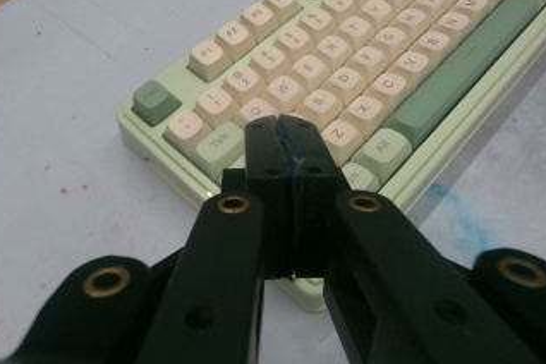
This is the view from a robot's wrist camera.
Suppose a camera move to centre the green key @ [419, 114] is too large. Which side of centre will the green key @ [419, 114] end up on, right or left? Answer: left
If the photo is rotated 180 degrees, on which side of the green key @ [419, 114] does the Ctrl key @ [155, 105] appear, right or left? Answer: right
Which side edge of the image, left or right, would the keyboard @ [385, 52] reach first if pushed sideways along the shortest route out? Answer: right
